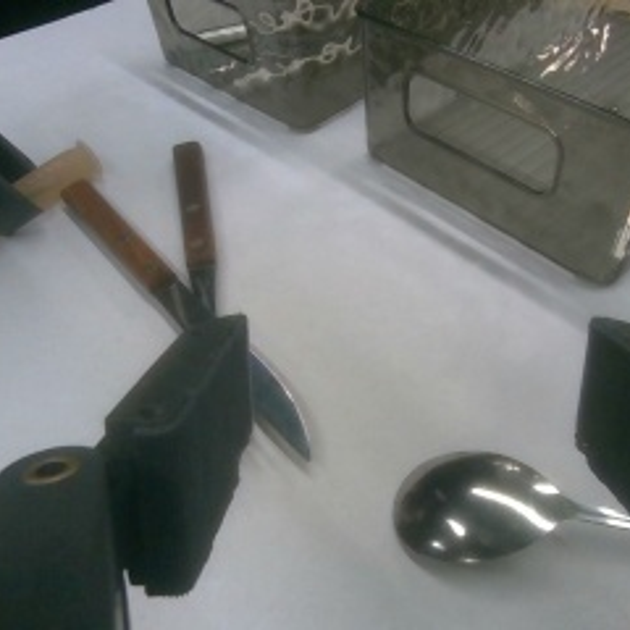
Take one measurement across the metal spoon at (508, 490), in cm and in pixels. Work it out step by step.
Physical size ≈ 2.9 cm
Edge pixels: (501, 456), (521, 548)
Size in pixels = √((521 - 501)² + (548 - 456)²) = 94 px
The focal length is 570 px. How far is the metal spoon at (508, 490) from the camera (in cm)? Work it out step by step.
Distance = focal length × physical size / size in pixels = 570 × 2.9 / 94 = 17.6 cm
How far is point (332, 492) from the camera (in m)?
0.19
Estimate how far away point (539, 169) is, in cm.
24.7
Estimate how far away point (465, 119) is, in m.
0.26
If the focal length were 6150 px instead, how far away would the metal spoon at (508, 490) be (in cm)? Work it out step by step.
Distance = focal length × physical size / size in pixels = 6150 × 2.9 / 94 = 189.7 cm
